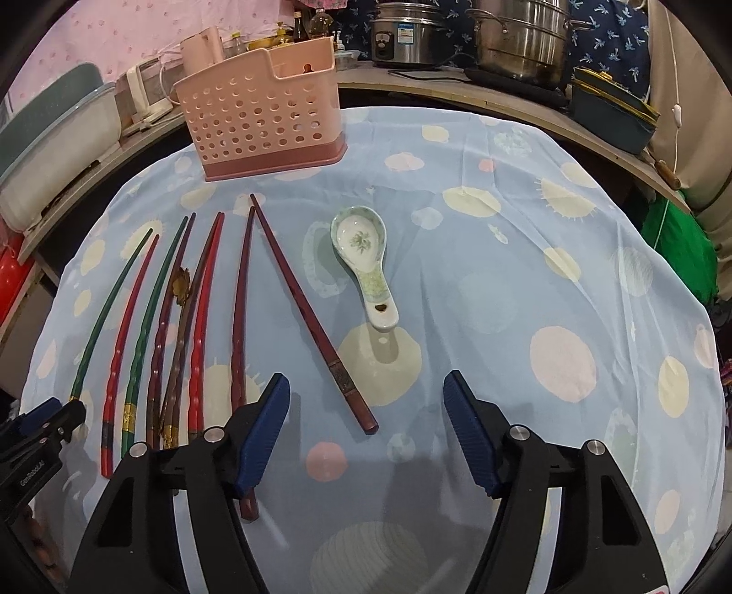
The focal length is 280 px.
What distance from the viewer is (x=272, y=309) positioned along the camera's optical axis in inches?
6.64

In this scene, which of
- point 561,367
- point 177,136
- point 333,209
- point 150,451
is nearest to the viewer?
point 150,451

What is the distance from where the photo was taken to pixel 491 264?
17.7 cm

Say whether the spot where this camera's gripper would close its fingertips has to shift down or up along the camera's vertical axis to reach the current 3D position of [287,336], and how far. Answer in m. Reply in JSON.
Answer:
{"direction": "up", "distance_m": 0.020}

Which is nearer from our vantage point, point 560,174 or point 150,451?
point 150,451

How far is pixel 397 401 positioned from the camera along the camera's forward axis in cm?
13.1

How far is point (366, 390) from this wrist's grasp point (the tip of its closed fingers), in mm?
8

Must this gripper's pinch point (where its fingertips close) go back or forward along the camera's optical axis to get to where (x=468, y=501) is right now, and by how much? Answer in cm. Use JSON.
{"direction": "back", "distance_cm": 3.1}

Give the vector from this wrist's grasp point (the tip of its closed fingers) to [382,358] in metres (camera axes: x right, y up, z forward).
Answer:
(0.006, 0.010, 0.016)

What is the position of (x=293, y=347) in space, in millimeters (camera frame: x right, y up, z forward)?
(-41, -22, 153)

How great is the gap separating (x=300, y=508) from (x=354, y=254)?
15.5 centimetres

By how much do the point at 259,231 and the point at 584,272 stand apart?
0.846 ft

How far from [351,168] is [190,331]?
0.699 feet

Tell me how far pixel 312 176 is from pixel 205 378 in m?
0.211

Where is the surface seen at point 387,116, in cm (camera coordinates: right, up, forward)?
(2.6, 26.0, 32.3)

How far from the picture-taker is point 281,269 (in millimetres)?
186

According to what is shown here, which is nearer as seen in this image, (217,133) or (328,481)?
(328,481)

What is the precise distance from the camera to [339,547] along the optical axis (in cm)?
9.0

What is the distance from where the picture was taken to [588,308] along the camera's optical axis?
148 mm

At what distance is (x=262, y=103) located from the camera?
0.219 meters

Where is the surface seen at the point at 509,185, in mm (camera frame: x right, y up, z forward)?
(136, 118, 230)

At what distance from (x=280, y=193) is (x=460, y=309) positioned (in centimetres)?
19.5

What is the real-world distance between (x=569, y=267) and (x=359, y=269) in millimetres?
153

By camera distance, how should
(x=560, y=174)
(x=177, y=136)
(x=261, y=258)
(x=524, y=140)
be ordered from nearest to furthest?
1. (x=261, y=258)
2. (x=560, y=174)
3. (x=524, y=140)
4. (x=177, y=136)

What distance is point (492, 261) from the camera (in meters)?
0.178

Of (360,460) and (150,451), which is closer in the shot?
(150,451)

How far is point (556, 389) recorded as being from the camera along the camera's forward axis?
0.403 feet
